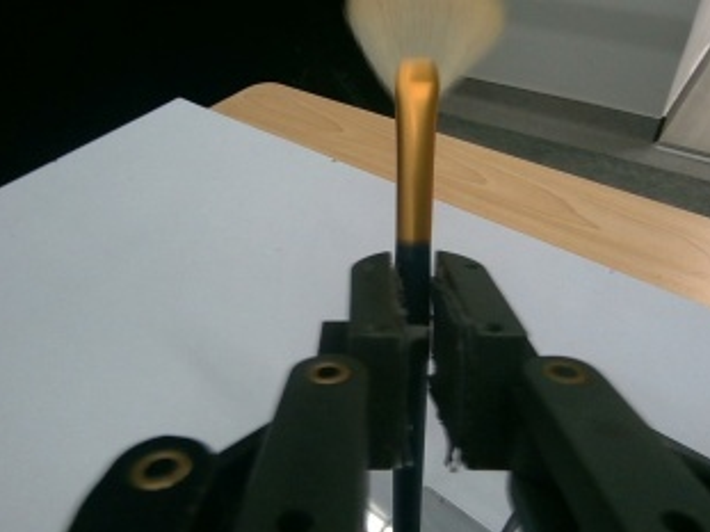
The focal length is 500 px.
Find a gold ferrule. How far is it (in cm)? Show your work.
Position in the image: (416, 85)
Opposite edges: (417, 60), (417, 243)
Apparent size = 243 − 60 = 183 px
True size ≈ 3.3 cm
Distance from the camera = focal length × true size ÷ apparent size = 500 × 3.3 ÷ 183 = 9.0 cm
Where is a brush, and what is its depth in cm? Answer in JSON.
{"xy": [423, 37], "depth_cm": 9.0}
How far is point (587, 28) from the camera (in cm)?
137.8
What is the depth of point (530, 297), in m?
0.254
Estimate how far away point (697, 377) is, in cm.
21.6
